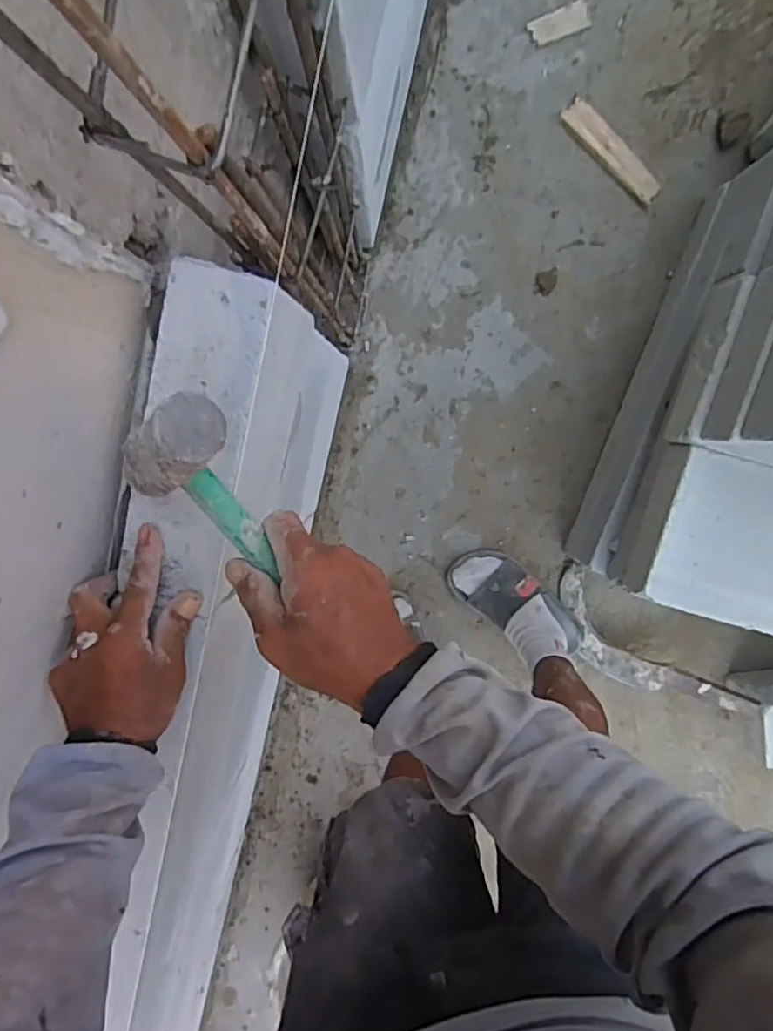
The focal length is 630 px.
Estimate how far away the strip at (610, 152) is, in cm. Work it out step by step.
Opposite edges: (567, 106), (654, 198)
Real span: about 19.5 cm
Apparent span = sqrt((654 - 567)^2 + (198 - 106)^2) = 127 px
Depth = focal length * real span / apparent span = 630 * 19.5 / 127 = 96.7 cm
